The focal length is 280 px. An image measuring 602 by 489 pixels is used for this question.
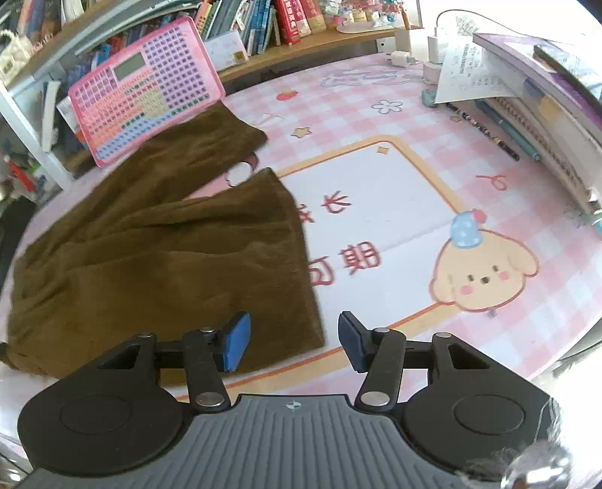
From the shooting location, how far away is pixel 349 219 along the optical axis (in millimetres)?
237

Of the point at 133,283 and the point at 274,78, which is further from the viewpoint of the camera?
the point at 274,78

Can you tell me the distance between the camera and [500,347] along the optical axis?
0.473ft

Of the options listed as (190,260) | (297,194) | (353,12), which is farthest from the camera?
(353,12)

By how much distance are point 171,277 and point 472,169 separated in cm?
30.4

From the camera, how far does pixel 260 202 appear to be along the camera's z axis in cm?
25.6

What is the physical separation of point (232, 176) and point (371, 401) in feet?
0.99

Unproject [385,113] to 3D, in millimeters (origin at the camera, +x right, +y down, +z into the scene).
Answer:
(121, -177, 321)

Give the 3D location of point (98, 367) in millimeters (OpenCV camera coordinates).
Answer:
(-55, 33, 61)

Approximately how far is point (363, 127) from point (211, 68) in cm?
33.9

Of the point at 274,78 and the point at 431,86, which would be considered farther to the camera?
the point at 274,78

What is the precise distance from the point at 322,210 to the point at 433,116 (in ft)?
0.68

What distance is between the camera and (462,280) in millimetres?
180

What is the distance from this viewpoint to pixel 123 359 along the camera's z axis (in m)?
0.07

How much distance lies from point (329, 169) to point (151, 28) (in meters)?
0.50

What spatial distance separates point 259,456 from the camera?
4.0 cm

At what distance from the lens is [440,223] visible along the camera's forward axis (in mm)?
211

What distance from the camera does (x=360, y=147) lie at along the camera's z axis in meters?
0.29

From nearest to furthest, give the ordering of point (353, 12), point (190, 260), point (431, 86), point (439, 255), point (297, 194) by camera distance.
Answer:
point (439, 255), point (190, 260), point (297, 194), point (431, 86), point (353, 12)

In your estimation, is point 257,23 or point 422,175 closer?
point 422,175

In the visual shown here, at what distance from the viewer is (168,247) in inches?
10.13

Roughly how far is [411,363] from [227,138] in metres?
0.35

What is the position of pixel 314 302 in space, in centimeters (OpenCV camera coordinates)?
(1.6, 3.7, 19.4)
